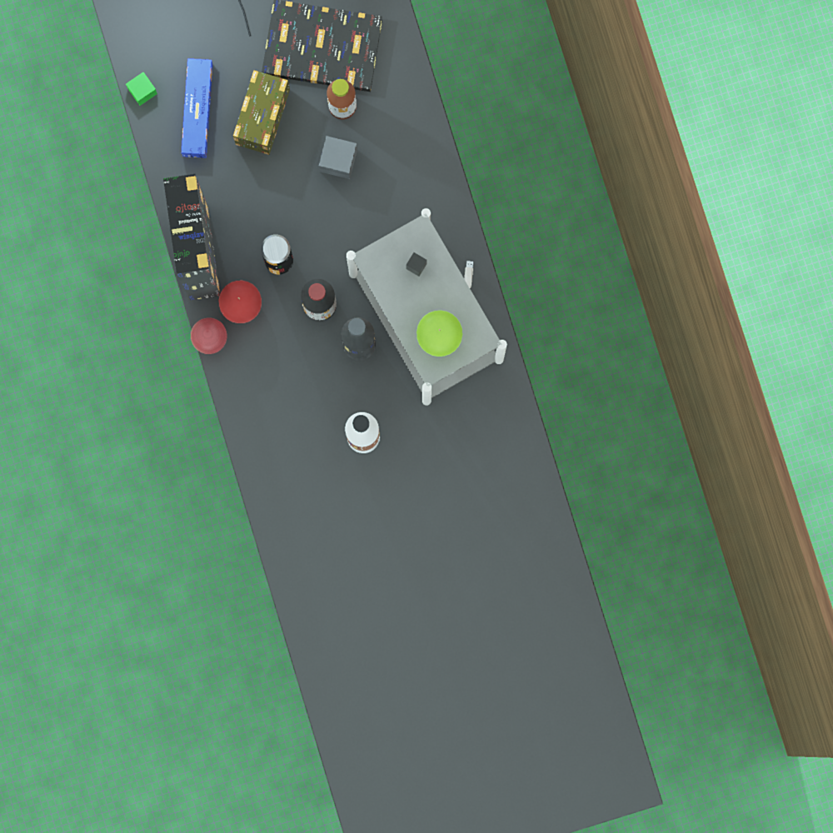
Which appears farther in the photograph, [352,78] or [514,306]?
[514,306]

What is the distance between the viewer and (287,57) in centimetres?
537.5

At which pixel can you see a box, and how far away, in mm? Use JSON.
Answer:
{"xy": [261, 112], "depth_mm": 5306}

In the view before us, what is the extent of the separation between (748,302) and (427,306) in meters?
1.074

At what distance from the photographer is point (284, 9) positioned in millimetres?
5385

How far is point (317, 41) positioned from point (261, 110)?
184 millimetres

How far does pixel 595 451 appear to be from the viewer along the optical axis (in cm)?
594.2

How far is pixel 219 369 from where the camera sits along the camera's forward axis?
17.493 ft

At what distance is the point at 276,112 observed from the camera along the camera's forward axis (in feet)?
17.408

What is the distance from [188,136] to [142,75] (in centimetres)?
14.4

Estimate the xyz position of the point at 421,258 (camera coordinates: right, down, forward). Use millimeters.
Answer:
(10, -279, 5103)

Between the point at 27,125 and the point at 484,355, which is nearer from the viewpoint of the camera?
the point at 484,355

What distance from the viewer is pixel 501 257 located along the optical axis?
19.643 feet

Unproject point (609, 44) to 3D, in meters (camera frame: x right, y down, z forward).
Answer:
(0.354, -0.684, 5.300)

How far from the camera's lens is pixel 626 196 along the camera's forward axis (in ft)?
18.725

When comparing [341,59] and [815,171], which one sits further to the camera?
[815,171]

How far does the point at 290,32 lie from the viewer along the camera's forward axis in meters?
5.380

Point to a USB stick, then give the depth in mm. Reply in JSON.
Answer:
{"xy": [469, 273], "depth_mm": 5342}

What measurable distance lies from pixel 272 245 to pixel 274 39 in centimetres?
42.3
